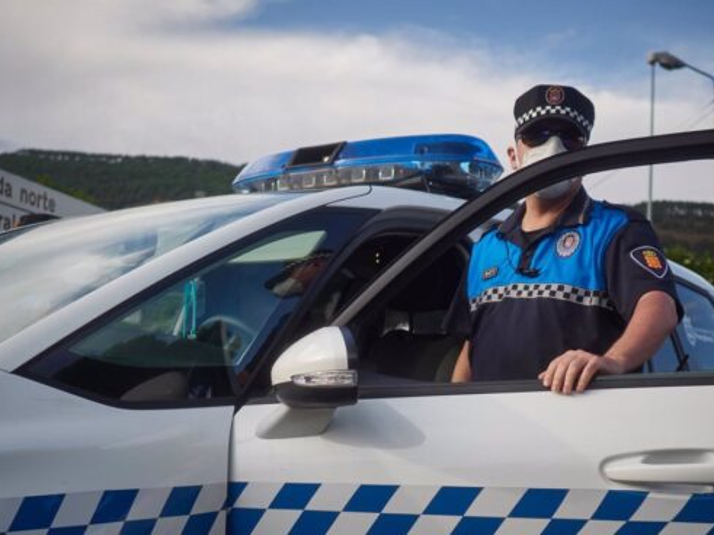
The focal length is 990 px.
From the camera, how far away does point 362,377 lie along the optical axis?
7.53 ft

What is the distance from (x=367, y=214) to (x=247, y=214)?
1.34 feet

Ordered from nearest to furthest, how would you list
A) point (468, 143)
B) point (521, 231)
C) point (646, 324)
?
point (646, 324), point (521, 231), point (468, 143)

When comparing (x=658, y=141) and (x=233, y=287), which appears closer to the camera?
(x=658, y=141)

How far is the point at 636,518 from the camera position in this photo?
1.74 metres

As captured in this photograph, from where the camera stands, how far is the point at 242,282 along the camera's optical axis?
227cm

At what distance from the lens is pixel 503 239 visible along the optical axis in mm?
2461

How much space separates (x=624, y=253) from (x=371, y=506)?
823 mm

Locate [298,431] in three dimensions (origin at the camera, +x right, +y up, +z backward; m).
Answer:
(-0.11, -0.31, -1.86)

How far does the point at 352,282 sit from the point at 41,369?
1.11 meters

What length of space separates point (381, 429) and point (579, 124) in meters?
1.09

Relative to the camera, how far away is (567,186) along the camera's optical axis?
2.36 m

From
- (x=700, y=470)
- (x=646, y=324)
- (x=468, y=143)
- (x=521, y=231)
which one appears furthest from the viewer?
(x=468, y=143)

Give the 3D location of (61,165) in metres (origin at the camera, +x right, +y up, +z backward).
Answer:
(-17.08, 5.93, -57.49)

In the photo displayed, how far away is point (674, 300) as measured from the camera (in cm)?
211

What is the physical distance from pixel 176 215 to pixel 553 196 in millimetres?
932

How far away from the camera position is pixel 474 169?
322cm

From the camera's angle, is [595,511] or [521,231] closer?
[595,511]

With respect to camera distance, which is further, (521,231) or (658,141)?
(521,231)

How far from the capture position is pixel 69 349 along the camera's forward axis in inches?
71.7

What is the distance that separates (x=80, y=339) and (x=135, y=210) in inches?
36.4

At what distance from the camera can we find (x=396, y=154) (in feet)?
10.3

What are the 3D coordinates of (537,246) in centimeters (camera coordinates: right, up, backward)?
(43, 5, -237)
